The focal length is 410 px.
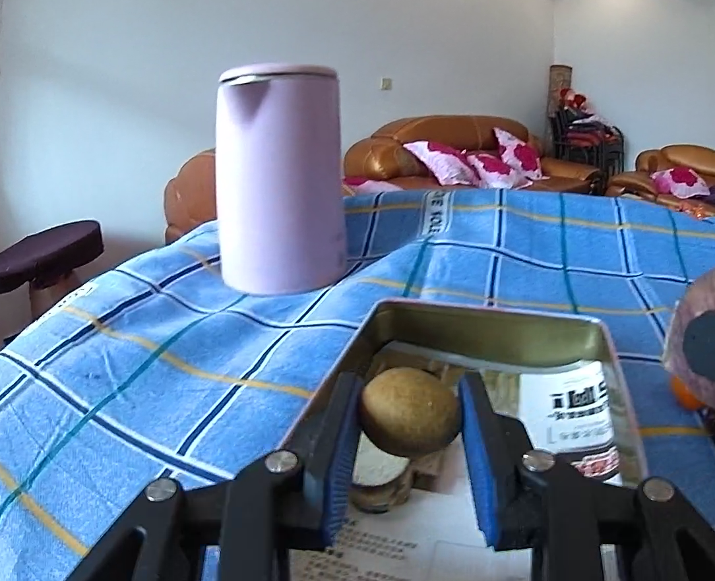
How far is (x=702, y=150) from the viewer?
2.527 meters

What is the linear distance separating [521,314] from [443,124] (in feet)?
9.096

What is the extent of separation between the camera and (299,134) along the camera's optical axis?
0.334 meters

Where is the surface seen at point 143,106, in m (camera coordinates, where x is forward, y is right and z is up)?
(1.717, -1.137, 0.926)

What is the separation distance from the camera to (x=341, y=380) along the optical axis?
112 millimetres

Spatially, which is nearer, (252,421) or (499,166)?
(252,421)

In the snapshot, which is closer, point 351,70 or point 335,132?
point 335,132

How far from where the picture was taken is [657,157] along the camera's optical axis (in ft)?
9.241

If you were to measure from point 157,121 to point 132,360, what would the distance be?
6.566 ft

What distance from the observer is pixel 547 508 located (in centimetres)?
6.1

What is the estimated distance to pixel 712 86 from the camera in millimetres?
2362

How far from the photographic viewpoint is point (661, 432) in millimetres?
178

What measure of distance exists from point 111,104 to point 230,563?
2.216 meters

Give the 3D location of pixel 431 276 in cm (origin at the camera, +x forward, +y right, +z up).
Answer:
(38.5, 7.1, 1.3)

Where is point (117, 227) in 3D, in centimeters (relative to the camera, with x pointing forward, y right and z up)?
(183.8, -127.5, 32.0)

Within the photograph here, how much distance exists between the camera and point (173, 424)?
0.220 m

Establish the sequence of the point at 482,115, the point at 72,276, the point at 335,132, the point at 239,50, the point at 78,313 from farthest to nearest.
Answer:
the point at 482,115
the point at 239,50
the point at 72,276
the point at 335,132
the point at 78,313

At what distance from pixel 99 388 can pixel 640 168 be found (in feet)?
13.494

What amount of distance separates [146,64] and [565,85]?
406.4 centimetres

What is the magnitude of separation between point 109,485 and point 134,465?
2.0 centimetres

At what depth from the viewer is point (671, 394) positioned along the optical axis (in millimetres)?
202

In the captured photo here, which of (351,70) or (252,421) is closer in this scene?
(252,421)

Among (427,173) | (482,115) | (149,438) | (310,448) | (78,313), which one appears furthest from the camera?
(482,115)
